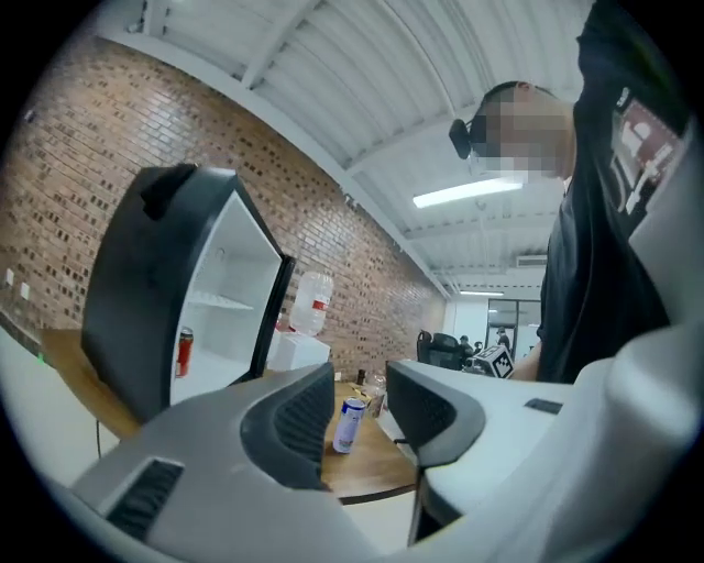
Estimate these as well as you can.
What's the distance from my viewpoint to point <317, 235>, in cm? About 165.6 cm
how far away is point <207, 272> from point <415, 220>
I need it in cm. About 302.9 cm
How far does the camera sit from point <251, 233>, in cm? About 40.1 cm
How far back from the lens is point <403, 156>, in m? About 1.710 m
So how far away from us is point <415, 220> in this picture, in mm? About 2823 mm
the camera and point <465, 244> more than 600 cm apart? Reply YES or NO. NO
